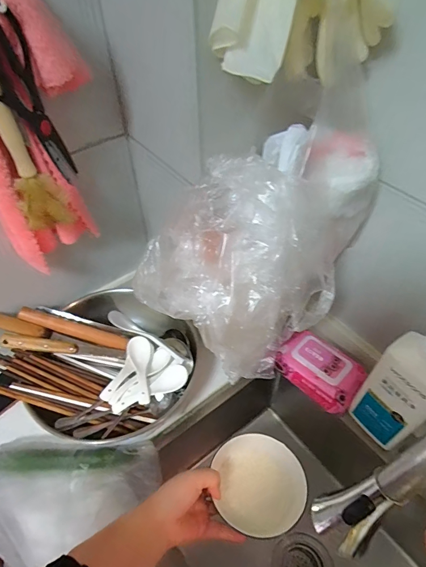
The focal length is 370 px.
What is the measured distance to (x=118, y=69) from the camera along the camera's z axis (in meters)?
0.557

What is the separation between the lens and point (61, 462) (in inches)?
21.95

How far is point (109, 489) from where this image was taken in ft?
1.615

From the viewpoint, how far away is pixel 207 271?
42.0 cm

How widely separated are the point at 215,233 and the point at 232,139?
0.124m

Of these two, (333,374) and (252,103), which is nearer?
(252,103)

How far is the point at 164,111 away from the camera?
24.54 inches

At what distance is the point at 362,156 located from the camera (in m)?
0.449

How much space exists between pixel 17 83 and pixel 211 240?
0.270 m

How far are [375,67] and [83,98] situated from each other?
1.414ft

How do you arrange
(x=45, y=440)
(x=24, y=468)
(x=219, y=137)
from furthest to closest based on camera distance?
(x=45, y=440)
(x=24, y=468)
(x=219, y=137)

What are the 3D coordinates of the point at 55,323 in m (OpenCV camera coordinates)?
(-0.285, 0.074, 0.657)

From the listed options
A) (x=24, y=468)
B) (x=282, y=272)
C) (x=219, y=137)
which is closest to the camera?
(x=282, y=272)

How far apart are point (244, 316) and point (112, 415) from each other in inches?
12.59

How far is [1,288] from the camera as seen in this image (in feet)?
3.275

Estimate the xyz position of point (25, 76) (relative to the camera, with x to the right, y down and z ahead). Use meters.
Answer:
(-0.206, -0.226, 0.419)

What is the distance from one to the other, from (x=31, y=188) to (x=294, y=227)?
324 mm

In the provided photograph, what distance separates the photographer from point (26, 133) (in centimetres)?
46.9

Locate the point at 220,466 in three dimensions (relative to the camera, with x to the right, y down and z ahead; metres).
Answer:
(0.011, 0.254, 0.491)

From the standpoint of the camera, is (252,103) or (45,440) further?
(45,440)

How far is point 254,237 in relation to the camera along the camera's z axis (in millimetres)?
393

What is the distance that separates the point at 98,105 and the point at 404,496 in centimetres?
67.5

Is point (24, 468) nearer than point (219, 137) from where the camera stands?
No
